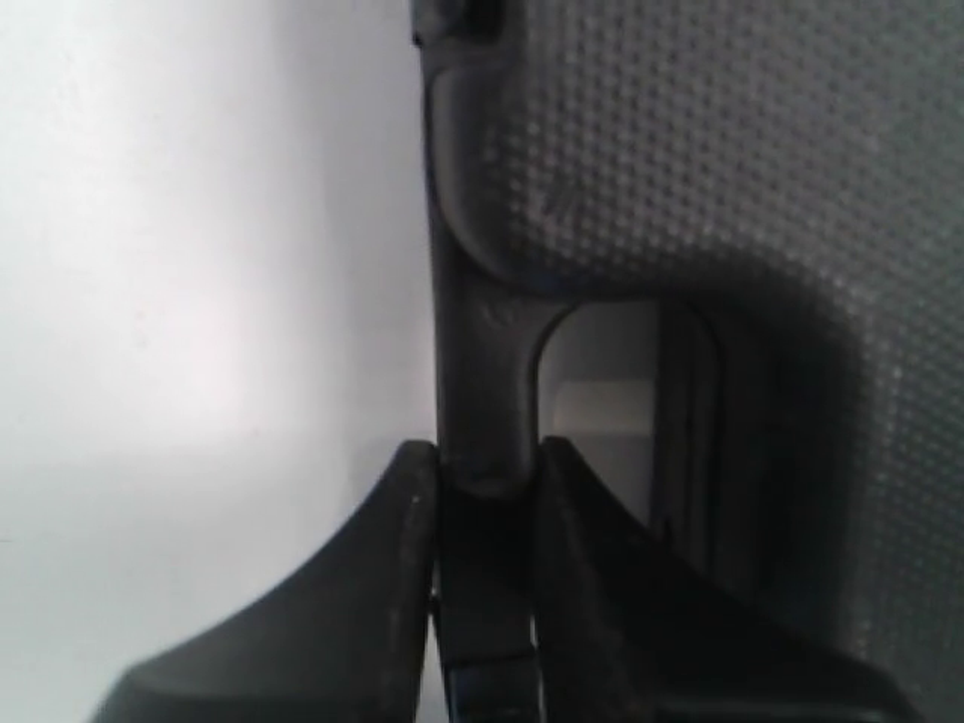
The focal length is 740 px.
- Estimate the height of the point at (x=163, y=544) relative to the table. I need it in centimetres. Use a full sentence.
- Relative to the table, the height of the point at (x=163, y=544) is 0.0cm.
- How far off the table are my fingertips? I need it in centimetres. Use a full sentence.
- The tool tip's height over the table is 3.1cm.
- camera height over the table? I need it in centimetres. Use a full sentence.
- The lens's height over the table is 13.7cm.
